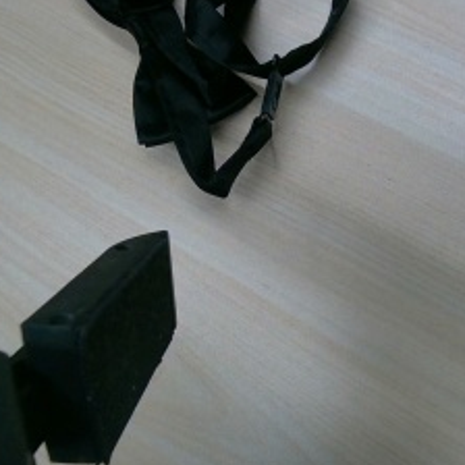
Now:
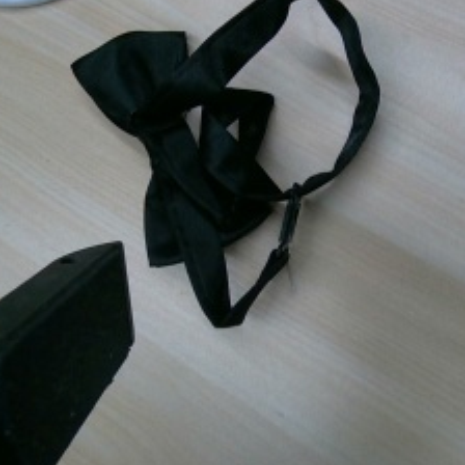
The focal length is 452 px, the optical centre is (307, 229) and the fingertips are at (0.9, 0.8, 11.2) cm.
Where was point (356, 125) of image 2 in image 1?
out of view
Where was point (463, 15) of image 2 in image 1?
out of view
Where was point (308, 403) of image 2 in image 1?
[291, 273]
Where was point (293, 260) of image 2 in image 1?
[276, 139]
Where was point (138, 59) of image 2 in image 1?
out of view
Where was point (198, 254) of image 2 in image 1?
[185, 124]
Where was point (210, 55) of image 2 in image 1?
out of view
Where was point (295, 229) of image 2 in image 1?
[278, 105]
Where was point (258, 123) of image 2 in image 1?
[242, 10]
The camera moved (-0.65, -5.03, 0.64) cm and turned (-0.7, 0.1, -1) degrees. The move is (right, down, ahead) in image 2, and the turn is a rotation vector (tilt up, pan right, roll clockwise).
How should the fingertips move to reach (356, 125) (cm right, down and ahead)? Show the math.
Match in image 1: out of view, so can't triangulate
Depth by eye ≈ 16.5 cm
Right of the camera = (x - centre x) · depth / focal length = (356 - 307) · 16.5 / 452 = 1.8 cm
Down from the camera = (y - centre y) · depth / focal length = (125 - 229) · 16.5 / 452 = -3.8 cm
From the fingertips = (right, down, depth) - fingertips = (1.8, -3.8, 16.5) - (0.9, 0.8, 11.2) = (0.9, -4.6, 5.3) cm
Would closing now pinch that exact spot? no
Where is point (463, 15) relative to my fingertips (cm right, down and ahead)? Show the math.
Match in image 1: out of view, so can't triangulate
Depth by eye ≈ 17.3 cm
Right of the camera = (x - centre x) · depth / focal length = (463 - 307) · 17.3 / 452 = 6.0 cm
Down from the camera = (y - centre y) · depth / focal length = (15 - 229) · 17.3 / 452 = -8.2 cm
From the fingertips = (right, down, depth) - fingertips = (6.0, -8.2, 17.3) - (0.9, 0.8, 11.2) = (5.1, -9.0, 6.1) cm
Would closing now pinch that exact spot? no
